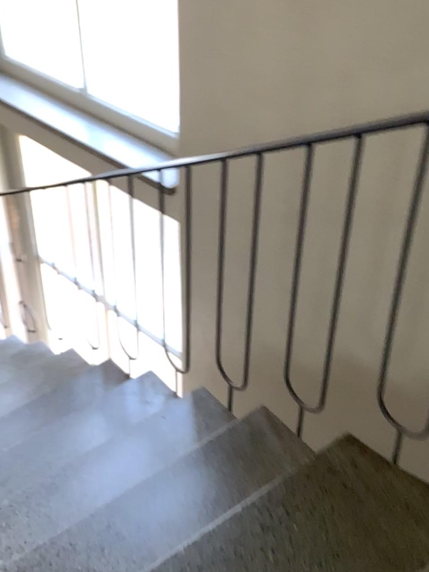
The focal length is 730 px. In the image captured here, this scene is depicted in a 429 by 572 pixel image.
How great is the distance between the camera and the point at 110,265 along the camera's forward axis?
2927 millimetres

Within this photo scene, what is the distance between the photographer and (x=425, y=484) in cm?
185

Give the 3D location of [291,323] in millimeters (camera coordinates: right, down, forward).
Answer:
(272, 132, 2607)

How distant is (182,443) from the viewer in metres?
2.25

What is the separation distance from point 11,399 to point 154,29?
1557mm

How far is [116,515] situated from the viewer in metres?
1.91

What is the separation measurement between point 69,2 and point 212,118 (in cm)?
106

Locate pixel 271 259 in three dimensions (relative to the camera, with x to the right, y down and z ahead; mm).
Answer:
(195, -94, 2522)

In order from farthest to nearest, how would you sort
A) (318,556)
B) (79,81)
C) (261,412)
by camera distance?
(79,81)
(261,412)
(318,556)

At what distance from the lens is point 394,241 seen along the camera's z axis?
2.10m

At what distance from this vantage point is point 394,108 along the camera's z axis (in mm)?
1881

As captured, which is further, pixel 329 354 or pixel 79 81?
pixel 79 81

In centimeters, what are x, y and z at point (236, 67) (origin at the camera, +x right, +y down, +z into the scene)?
(7, -67, 221)

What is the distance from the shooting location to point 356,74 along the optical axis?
6.32ft

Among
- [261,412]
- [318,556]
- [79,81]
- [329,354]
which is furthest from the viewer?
[79,81]

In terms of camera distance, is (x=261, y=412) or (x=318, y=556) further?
(x=261, y=412)

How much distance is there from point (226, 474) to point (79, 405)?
35.7 inches

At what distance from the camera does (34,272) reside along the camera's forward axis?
3.65 metres

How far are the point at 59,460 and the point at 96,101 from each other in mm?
1612

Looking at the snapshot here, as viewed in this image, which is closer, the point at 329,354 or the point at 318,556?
the point at 318,556

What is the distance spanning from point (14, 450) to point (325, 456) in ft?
3.77

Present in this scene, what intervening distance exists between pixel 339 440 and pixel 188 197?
3.59ft

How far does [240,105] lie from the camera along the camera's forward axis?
228 centimetres
